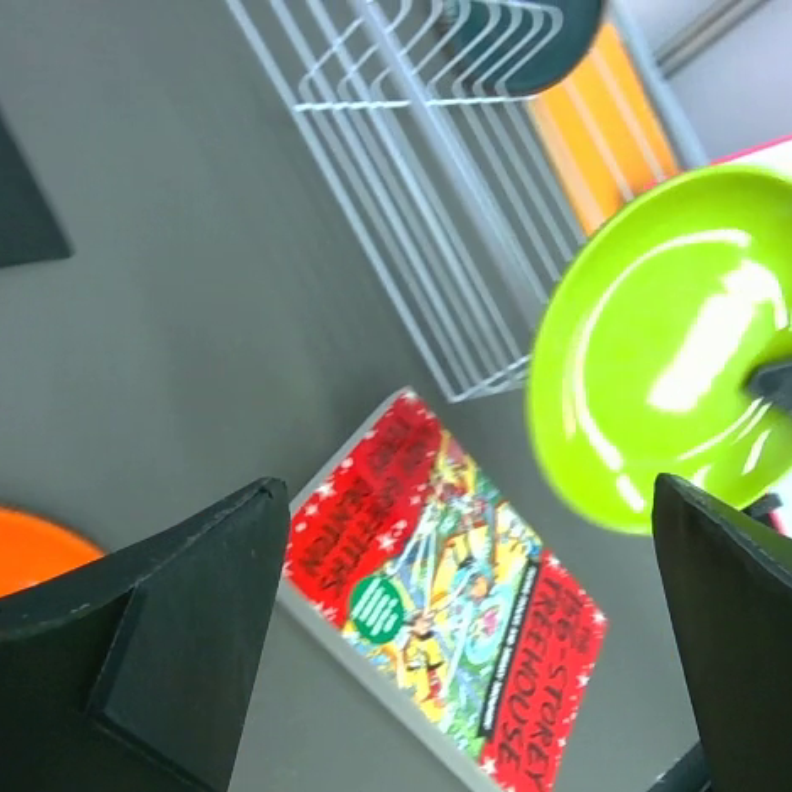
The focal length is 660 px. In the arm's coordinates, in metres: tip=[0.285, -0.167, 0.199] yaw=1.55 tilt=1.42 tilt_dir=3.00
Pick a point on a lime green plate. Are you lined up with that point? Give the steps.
Lime green plate: pixel (726, 274)
Where the gripper would land if lowered vertically: (192, 615)
Gap right in the image ≈ 0.122 m
Gap up in the image ≈ 0.120 m
Image right, in the arm's axes = (cos(yaw), sin(yaw)) = (cos(1.55), sin(1.55)) = (0.021, 1.000)
Image up, in the arm's axes = (-sin(yaw), cos(yaw)) = (-1.000, 0.021)
Move = gap right * image right + gap up * image up = 0.122 * (0.021, 1.000) + 0.120 * (-1.000, 0.021) = (-0.117, 0.125) m
New position = tip + move = (0.285, -0.167) + (-0.117, 0.125) = (0.168, -0.042) m
Distance to move = sqrt((-0.117)^2 + 0.125^2) = 0.171 m
Lined up (within 0.02 m)? 0.171 >= 0.02, so no
